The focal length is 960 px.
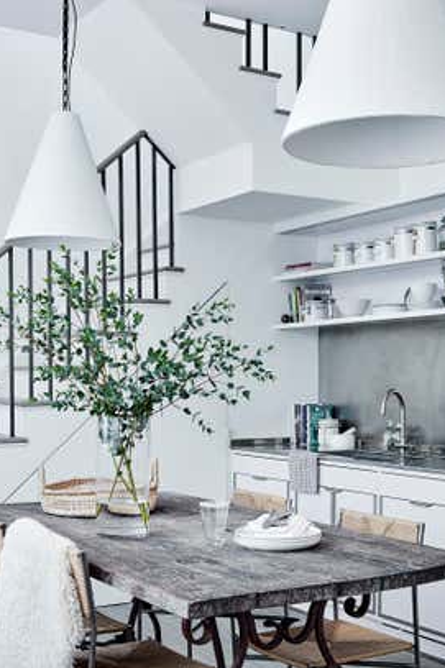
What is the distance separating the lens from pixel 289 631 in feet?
10.2

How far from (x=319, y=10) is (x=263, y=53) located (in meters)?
0.67

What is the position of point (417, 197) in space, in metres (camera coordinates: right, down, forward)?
(1.00, -0.70, 4.97)

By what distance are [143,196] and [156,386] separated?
3.70 m

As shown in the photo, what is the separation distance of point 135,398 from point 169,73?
2.41m

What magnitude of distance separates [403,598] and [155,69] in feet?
9.71

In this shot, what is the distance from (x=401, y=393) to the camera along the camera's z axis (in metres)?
5.52

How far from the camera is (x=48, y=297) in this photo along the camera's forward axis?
3.25 m

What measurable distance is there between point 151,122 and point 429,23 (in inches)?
144

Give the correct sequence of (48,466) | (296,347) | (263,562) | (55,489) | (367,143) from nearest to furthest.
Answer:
(367,143) → (263,562) → (55,489) → (48,466) → (296,347)

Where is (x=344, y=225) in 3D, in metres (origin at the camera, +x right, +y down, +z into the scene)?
(0.72, -0.64, 5.76)

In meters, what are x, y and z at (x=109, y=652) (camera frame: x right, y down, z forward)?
(-0.36, 1.01, 3.00)

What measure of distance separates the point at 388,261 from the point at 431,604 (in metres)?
1.84

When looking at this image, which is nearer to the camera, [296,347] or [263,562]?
[263,562]

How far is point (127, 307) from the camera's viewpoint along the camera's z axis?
5540 mm

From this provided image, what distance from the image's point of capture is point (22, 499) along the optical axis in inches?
200

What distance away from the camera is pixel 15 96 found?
6.50 metres

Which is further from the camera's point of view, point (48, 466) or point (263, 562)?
point (48, 466)

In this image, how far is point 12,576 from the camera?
111 inches

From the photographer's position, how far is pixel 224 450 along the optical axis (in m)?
5.83

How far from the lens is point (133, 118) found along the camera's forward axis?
18.6 feet

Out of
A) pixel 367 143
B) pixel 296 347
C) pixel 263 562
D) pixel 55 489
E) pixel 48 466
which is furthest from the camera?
pixel 296 347

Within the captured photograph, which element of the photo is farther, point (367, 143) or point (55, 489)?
point (55, 489)
